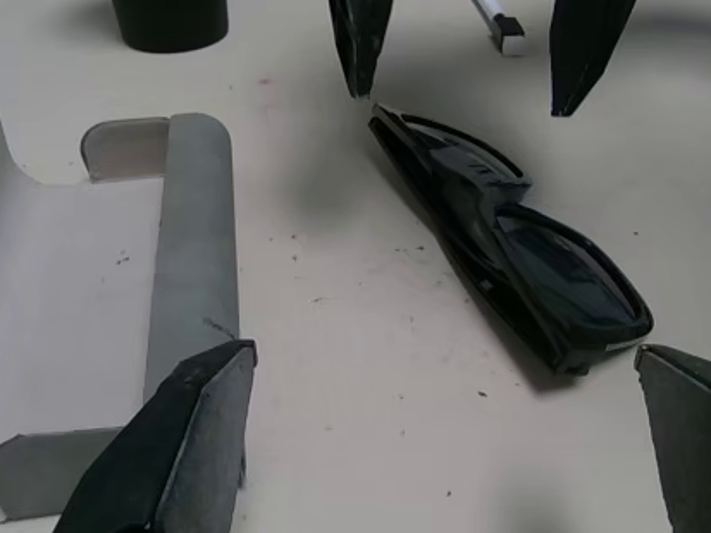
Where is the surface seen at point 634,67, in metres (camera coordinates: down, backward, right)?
(-0.103, -0.347, 0.145)

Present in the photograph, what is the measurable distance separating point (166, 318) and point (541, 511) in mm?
104

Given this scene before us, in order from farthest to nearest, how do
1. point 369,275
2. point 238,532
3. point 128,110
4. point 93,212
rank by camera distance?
1. point 128,110
2. point 93,212
3. point 369,275
4. point 238,532

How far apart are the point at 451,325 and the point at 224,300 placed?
0.224 feet

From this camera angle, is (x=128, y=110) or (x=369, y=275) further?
(x=128, y=110)

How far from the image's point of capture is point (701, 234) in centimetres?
23.5

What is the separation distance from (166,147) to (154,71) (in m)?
0.111

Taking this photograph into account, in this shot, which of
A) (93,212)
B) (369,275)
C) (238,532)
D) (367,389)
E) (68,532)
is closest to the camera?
(68,532)

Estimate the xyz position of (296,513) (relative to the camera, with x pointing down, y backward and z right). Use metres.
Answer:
(0.058, -0.157, -0.014)

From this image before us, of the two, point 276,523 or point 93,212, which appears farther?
point 93,212

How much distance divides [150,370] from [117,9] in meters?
0.270

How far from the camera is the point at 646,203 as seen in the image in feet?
0.824

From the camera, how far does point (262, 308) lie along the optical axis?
0.212 m

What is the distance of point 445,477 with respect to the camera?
16.3 centimetres

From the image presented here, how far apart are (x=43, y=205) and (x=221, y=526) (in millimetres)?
198

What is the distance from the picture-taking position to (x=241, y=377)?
0.115 m

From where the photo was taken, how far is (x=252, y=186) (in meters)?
0.267

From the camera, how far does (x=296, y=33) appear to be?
1.275 feet

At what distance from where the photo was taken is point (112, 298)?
218mm

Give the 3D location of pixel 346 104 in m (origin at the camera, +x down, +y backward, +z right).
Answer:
(-0.076, -0.320, -0.004)

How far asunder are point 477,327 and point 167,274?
9.1 cm

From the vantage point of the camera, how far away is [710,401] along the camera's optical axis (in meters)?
0.090
